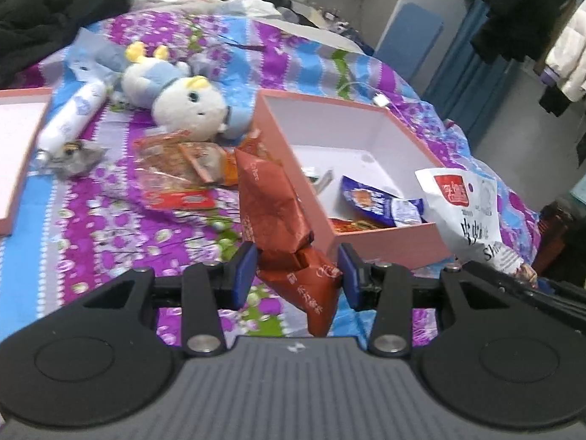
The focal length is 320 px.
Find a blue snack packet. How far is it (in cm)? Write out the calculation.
Location: (381, 207)
Opposite edges: (342, 193), (421, 218)
Span in pixels = sqrt((421 - 342)^2 + (218 - 193)^2) = 83 px
Physical span: about 14.8 cm
Distance from the camera = focal length * physical span / span in pixels = 320 * 14.8 / 83 = 57.1 cm
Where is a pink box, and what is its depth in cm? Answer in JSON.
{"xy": [358, 140], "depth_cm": 71.8}
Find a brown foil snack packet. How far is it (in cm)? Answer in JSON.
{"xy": [292, 268], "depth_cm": 14.2}
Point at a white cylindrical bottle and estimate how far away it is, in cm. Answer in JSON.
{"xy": [64, 128], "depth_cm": 40.0}
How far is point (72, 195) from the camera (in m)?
0.376
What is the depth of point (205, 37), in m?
0.715
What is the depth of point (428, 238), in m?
0.415
